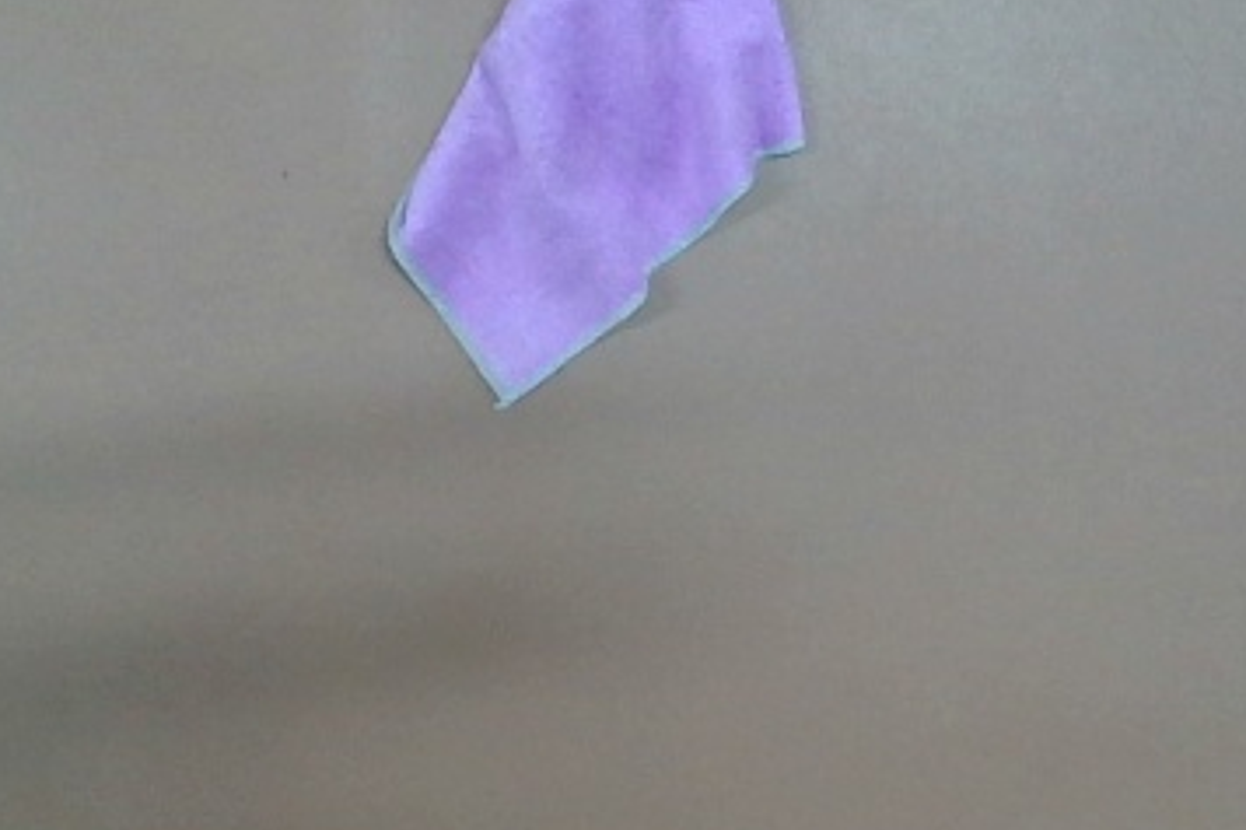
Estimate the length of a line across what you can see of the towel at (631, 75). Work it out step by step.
True size ≈ 14.1 cm
Opposite edges: (497, 23), (801, 141)
Size in the image = sqrt((801 - 497)^2 + (141 - 23)^2) = 326 px
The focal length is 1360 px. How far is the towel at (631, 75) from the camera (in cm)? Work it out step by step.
Depth = focal length * true size / size in the image = 1360 * 14.1 / 326 = 58.8 cm
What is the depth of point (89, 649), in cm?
63.8
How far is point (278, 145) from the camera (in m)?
0.601
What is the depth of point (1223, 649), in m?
0.638
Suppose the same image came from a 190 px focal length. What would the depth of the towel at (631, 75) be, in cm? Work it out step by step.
Depth = focal length * true size / size in the image = 190 * 14.1 / 326 = 8.2 cm
